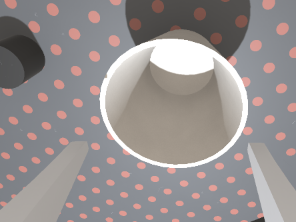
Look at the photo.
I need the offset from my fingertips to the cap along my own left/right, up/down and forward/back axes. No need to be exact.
Left 13 centimeters, up 1 centimeter, forward 9 centimeters
